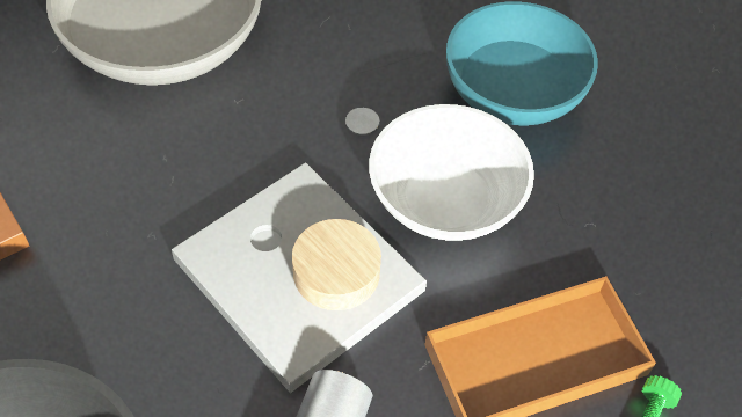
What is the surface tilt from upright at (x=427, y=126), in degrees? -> 29
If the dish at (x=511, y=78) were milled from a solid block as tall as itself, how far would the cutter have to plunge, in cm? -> 2.4
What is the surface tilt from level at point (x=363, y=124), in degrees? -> 0
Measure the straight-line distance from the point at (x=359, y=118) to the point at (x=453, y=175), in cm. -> 7.4
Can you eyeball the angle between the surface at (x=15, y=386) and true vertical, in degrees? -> 9
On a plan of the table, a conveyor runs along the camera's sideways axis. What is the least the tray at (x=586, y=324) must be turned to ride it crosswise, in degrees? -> 68
